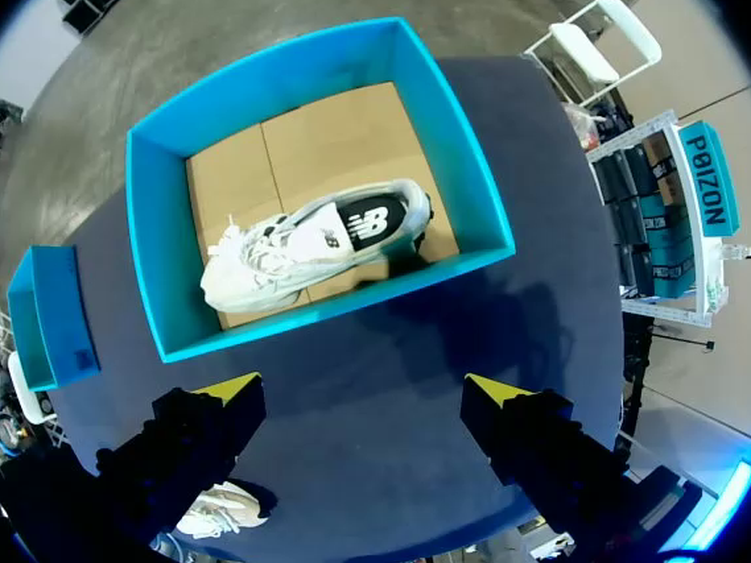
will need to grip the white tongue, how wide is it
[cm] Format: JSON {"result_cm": 4.5}
